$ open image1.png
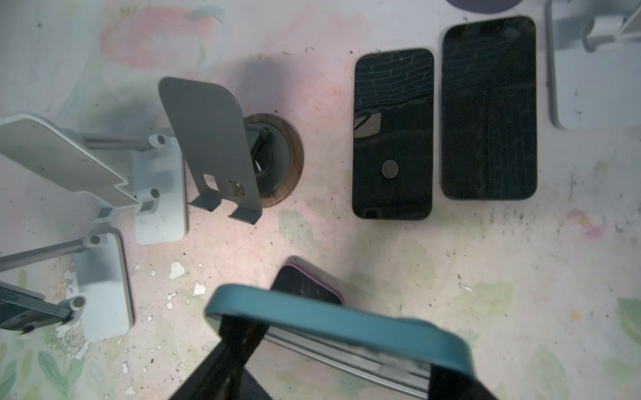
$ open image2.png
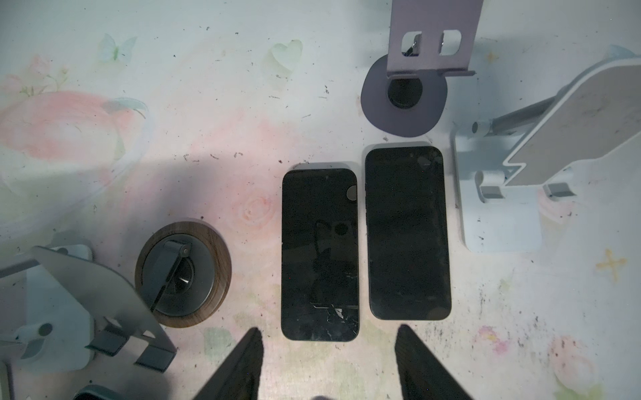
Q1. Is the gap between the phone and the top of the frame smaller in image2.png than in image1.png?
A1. no

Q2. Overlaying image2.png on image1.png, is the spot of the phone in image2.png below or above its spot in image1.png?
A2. below

